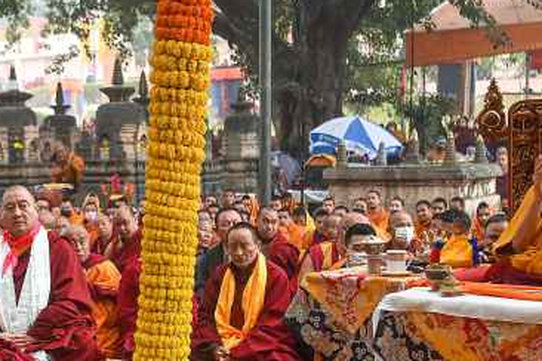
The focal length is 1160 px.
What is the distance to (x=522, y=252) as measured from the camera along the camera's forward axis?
5851 millimetres

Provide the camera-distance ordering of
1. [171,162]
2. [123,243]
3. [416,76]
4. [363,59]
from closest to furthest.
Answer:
[171,162] < [123,243] < [363,59] < [416,76]

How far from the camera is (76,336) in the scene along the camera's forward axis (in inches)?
291

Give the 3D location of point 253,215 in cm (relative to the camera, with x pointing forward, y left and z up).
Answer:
(1474, 22, -44)

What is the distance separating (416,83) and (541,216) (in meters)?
31.8

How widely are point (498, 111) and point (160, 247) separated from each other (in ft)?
8.80

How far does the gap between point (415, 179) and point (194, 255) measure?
13141mm

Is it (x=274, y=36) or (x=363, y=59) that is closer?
(x=274, y=36)

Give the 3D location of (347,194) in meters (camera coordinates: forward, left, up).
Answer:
(18.15, -1.16, -0.22)

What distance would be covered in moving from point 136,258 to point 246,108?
52.8 feet

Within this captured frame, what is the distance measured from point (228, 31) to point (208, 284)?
16.1 metres

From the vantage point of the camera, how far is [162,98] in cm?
475

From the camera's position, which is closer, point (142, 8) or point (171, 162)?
point (171, 162)

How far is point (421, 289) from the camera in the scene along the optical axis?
5.44m

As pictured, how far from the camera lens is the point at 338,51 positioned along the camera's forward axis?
22381 mm

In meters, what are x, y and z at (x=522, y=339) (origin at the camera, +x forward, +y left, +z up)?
(4.91, -1.02, -0.66)

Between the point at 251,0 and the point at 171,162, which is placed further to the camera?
the point at 251,0

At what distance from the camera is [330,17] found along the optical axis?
866 inches

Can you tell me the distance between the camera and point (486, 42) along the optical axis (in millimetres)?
23113

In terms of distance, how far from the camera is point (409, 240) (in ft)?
31.3

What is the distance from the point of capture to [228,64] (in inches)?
2084

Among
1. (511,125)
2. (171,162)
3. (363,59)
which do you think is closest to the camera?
(171,162)

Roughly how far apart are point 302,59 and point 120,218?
43.1ft
